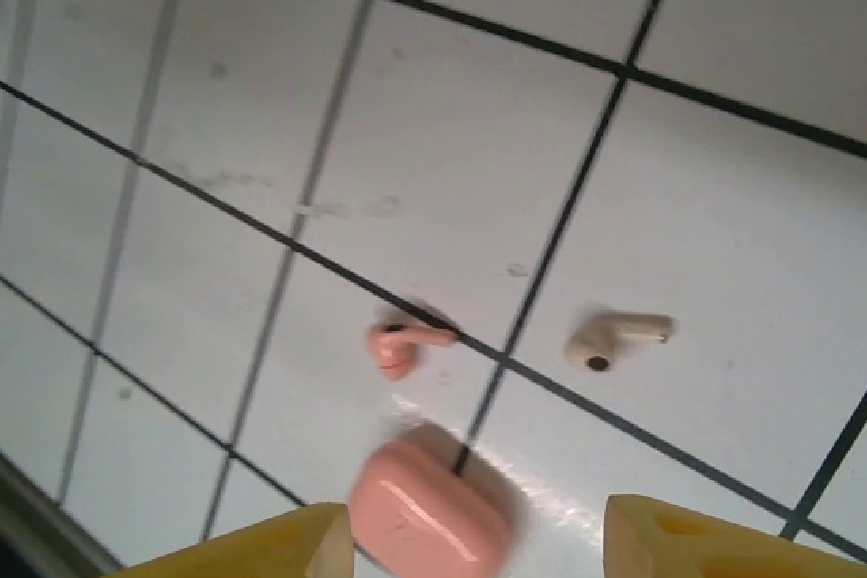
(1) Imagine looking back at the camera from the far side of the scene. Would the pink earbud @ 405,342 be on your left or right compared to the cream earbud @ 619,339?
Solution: right
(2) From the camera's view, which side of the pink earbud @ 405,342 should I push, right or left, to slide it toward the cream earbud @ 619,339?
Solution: left
